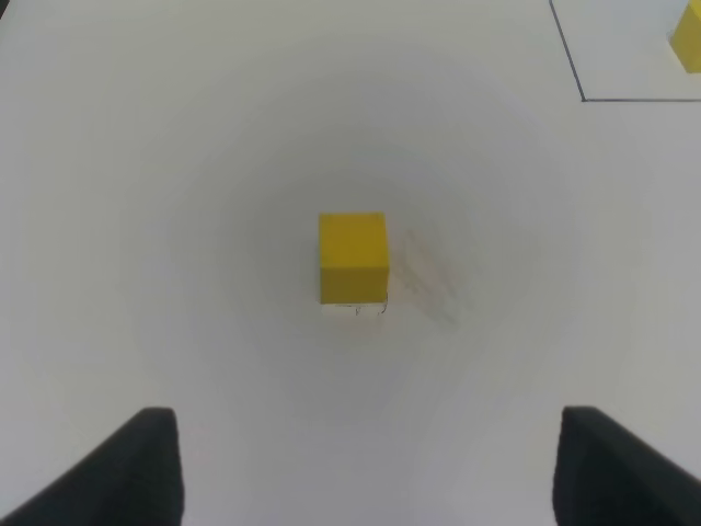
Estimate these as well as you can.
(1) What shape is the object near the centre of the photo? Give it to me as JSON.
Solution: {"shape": "cube"}
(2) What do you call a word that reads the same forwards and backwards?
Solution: A palindrome
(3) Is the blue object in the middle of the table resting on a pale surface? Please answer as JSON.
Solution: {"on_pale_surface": true, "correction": "The object in the middle is yellow, not blue."}
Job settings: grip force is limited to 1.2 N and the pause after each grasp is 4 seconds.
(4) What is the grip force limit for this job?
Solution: The grip force is limited to 1.2 N.
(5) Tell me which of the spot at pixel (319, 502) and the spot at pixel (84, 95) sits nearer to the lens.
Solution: The spot at pixel (319, 502)
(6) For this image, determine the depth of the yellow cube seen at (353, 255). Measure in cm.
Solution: 36.6 centimeters
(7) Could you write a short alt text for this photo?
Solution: Two dark gripper fingers point toward a small block on a pale tabletop, with part of another block in the top right corner.
